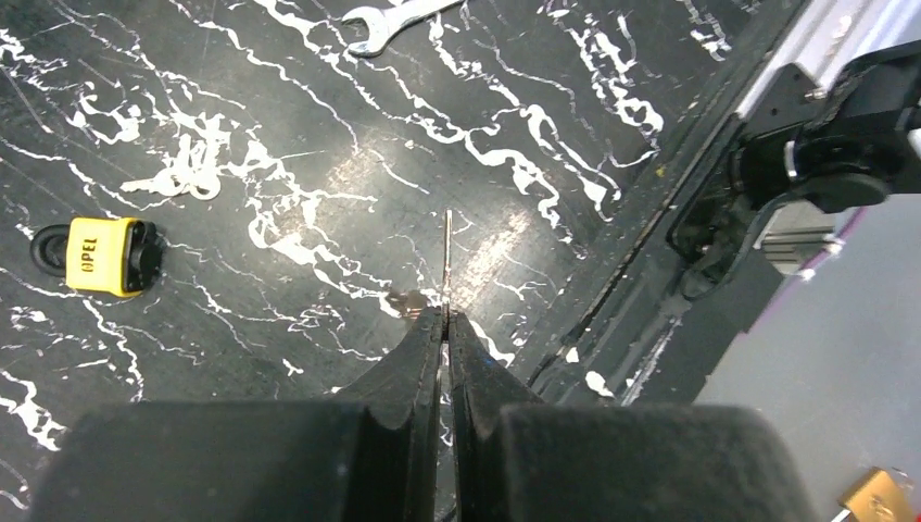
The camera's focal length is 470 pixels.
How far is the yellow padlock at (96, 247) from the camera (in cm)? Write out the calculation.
True size ≈ 4.4 cm
Edges: (96, 219), (96, 290)
Apparent size = 290 − 219 = 71 px
Depth = focal length × true size ÷ apparent size = 470 × 4.4 ÷ 71 = 29.1 cm
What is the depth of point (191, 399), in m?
0.321
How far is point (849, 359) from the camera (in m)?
0.431
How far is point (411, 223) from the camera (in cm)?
35.0
